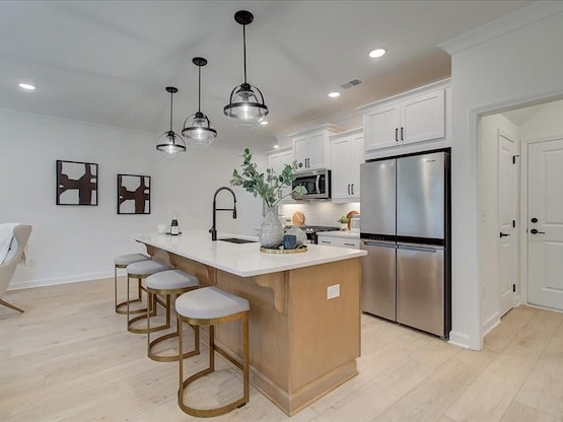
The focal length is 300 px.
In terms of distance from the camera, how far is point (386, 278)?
3.25 metres

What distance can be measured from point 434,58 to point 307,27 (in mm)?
1412

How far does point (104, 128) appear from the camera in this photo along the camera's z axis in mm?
5088

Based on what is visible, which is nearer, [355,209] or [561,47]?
[561,47]

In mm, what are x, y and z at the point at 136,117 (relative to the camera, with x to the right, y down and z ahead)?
(-2337, -1508, 4628)

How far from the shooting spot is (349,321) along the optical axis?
219cm

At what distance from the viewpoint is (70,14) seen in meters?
2.19

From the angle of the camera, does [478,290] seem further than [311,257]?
Yes

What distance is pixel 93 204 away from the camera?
4967mm

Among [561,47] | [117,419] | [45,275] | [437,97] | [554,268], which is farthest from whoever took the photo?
[45,275]

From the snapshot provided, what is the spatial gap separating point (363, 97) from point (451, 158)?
65.6 inches

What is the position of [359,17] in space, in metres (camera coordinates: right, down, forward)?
(0.60, -1.50, 2.33)

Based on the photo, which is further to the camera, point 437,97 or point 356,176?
point 356,176

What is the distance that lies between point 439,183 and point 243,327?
7.21 ft

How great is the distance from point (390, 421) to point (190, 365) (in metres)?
1.48

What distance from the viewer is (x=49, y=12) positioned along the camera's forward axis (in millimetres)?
2159

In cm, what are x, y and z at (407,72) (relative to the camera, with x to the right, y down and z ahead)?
(136, -151, 330)

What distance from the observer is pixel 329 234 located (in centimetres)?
399

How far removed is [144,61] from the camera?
2885mm

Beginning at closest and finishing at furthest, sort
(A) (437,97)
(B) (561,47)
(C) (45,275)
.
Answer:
1. (B) (561,47)
2. (A) (437,97)
3. (C) (45,275)

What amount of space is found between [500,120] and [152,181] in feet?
17.9

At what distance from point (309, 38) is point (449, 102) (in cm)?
145

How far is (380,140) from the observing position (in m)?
3.42
